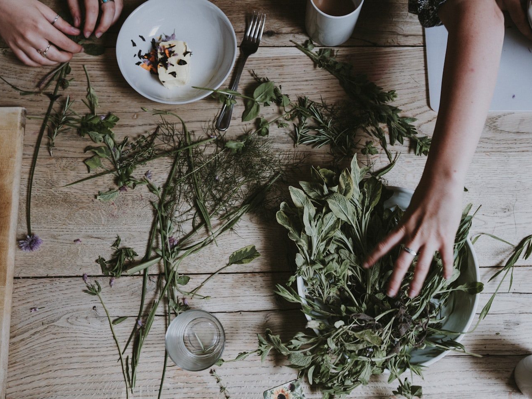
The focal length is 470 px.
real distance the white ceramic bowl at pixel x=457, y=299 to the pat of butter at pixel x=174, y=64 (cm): 54.5
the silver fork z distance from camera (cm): 74.8
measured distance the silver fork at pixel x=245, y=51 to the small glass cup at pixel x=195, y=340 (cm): 45.5
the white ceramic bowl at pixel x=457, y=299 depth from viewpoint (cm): 67.6
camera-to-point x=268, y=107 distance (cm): 75.6
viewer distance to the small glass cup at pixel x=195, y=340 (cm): 71.4
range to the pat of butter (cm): 72.0
